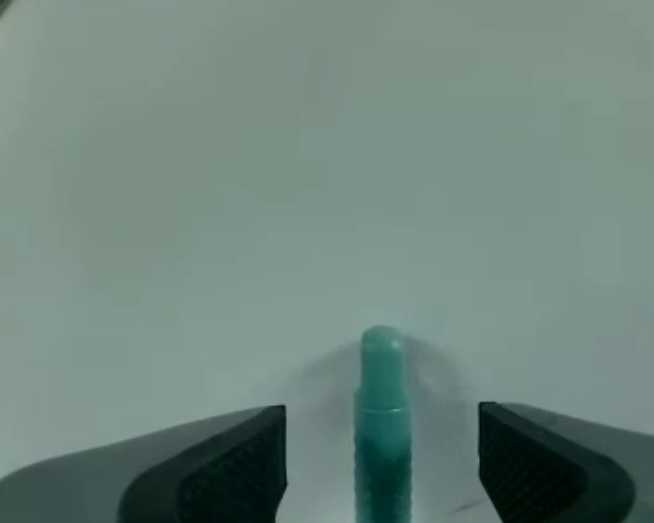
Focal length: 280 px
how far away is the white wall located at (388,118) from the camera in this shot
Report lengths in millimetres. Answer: Looks like 127 mm.
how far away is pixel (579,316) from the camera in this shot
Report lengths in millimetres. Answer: Looks like 96 mm.
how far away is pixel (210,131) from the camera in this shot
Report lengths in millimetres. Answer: Looks like 158 mm.
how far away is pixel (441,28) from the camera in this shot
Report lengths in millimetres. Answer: Looks like 120 mm.
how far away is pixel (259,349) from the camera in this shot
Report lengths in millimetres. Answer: Looks like 141 mm.
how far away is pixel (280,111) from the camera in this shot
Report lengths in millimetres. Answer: Looks like 145 mm.
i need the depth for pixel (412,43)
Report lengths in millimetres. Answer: About 125 mm from the camera.
